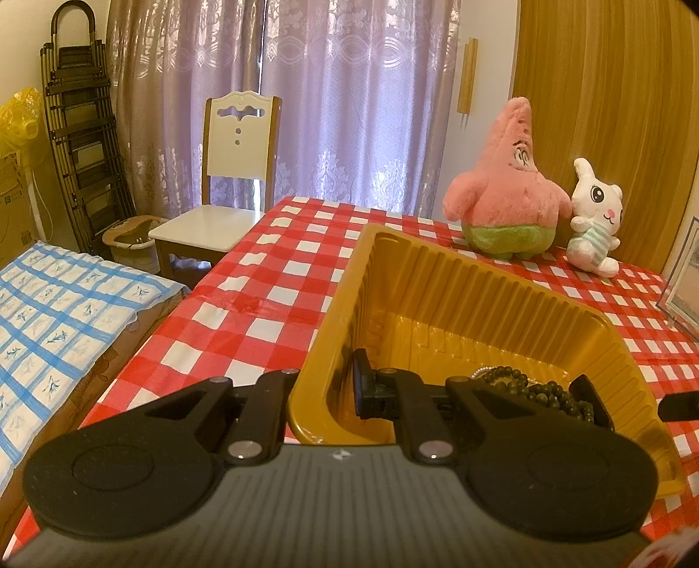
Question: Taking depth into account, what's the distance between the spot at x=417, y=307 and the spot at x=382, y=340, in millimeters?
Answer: 47 millimeters

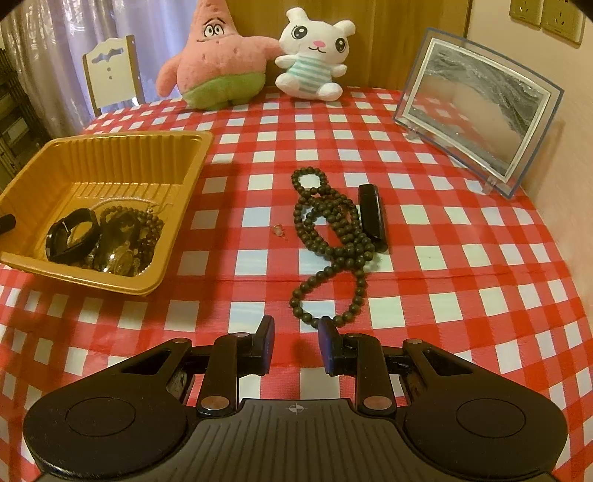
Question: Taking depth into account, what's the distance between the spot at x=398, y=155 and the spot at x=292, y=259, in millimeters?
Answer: 220 millimeters

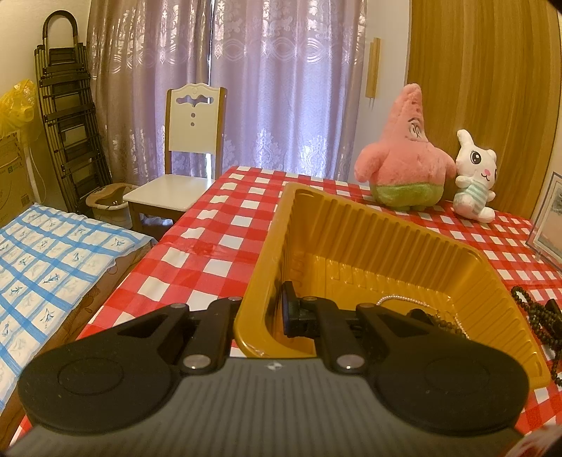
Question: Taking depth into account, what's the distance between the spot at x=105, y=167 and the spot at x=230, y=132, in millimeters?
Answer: 1132 millimeters

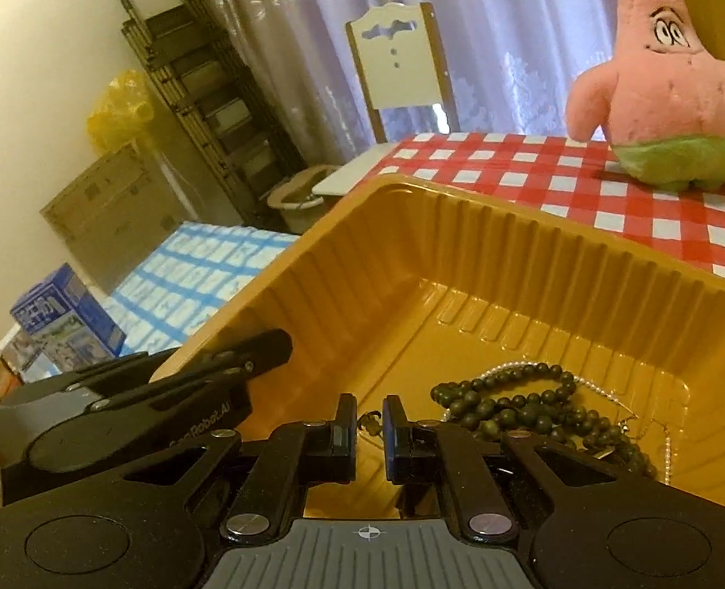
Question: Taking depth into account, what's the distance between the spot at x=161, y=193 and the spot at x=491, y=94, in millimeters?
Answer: 1244 millimeters

